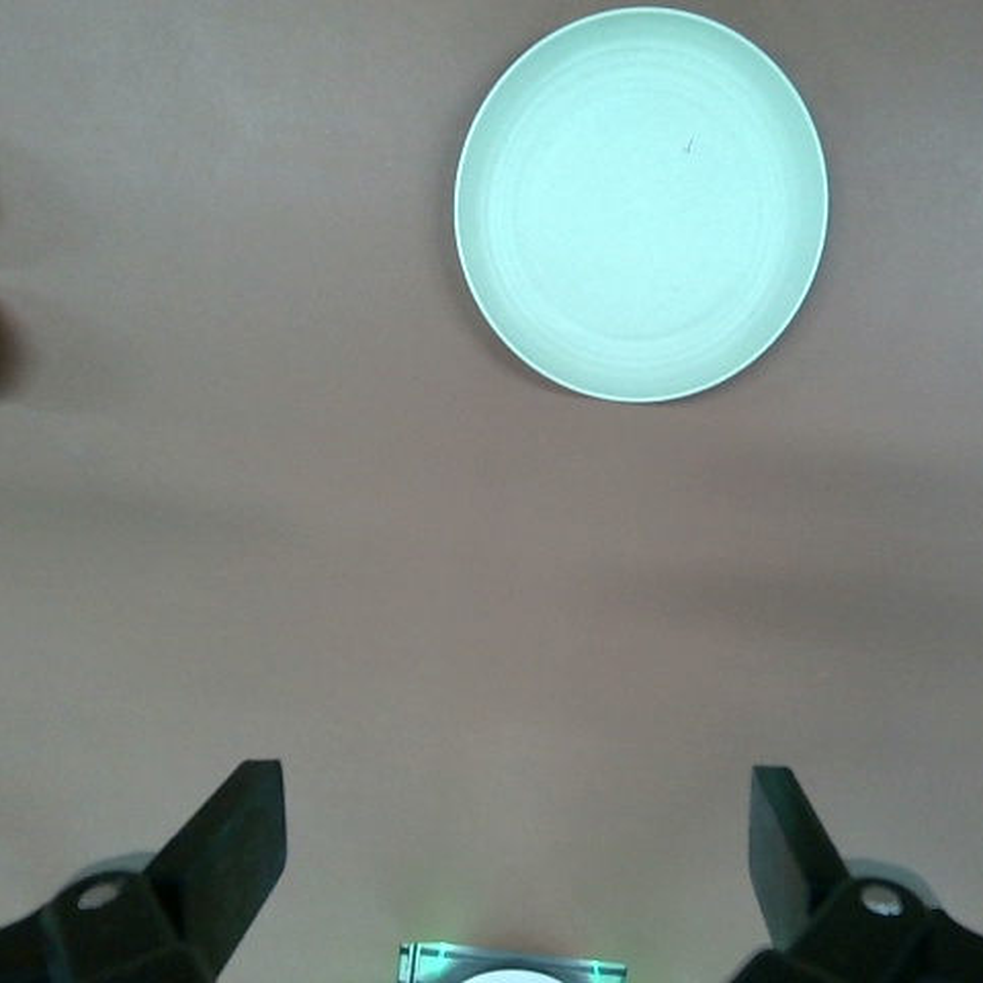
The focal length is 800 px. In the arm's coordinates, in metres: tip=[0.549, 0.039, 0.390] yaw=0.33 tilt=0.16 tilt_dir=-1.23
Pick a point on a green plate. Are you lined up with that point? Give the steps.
Green plate: pixel (642, 201)
Going straight down, the gripper lands at: (553, 428)
Gap right in the image ≈ 0.058 m
Gap up in the image ≈ 0.144 m
Image right, in the arm's axes = (cos(yaw), sin(yaw)) = (cos(0.33), sin(0.33)) = (0.946, 0.324)
Image up, in the arm's axes = (-sin(yaw), cos(yaw)) = (-0.324, 0.946)
Move = gap right × image right + gap up × image up = 0.058 × (0.946, 0.324) + 0.144 × (-0.324, 0.946) = (0.008, 0.155) m
New position = tip + move = (0.549, 0.039) + (0.008, 0.155) = (0.557, 0.194) m
Distance to move = √(0.008² + 0.155²) = 0.155 m
Lined up (within 0.02 m)? 0.155 ≥ 0.02, so no
